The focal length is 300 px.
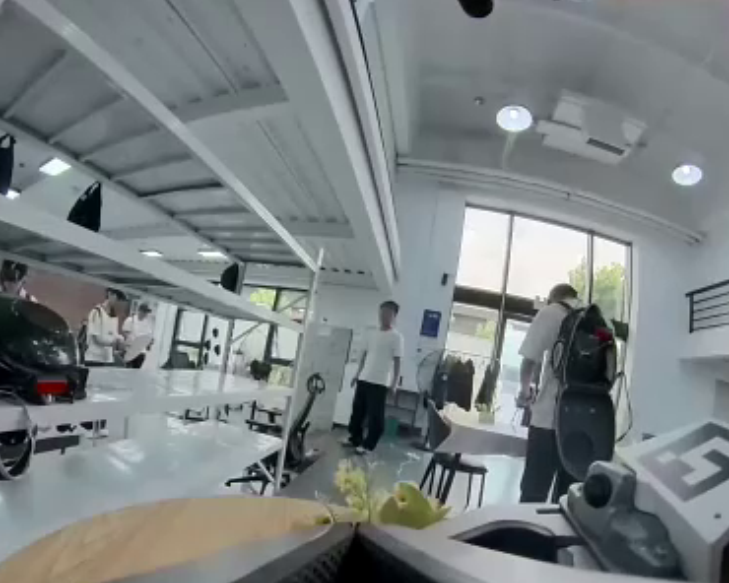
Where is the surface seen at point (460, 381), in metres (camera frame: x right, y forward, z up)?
(1.512, 4.388, -1.347)

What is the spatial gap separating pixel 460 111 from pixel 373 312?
3.781 metres

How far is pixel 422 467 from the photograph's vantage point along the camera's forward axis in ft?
8.904

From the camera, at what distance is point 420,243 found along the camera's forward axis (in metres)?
5.390

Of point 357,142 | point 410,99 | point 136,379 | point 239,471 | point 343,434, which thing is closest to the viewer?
point 136,379

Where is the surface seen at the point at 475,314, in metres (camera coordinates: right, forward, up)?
(1.951, 5.114, -0.345)

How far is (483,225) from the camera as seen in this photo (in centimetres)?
553.5

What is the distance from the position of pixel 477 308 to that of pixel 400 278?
1.443m

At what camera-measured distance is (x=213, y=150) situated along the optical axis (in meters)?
2.531

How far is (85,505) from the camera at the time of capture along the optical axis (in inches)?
22.55

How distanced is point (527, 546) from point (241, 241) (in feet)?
6.287

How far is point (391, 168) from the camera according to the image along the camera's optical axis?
16.916 ft

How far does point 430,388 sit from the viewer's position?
177.18 inches

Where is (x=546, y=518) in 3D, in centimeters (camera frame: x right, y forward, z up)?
(10.4, 11.8, -11.8)

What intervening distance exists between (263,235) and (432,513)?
5.325 feet

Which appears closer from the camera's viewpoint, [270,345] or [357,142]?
[357,142]

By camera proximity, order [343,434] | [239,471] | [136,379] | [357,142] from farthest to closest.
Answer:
[343,434] → [357,142] → [239,471] → [136,379]

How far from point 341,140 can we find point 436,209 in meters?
3.909

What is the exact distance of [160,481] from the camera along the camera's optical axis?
89.0 cm

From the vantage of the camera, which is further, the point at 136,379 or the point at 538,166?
the point at 538,166

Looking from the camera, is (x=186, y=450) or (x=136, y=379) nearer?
(x=136, y=379)

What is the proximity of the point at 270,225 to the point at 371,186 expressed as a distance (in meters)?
1.579

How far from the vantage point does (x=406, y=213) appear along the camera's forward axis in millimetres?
5579
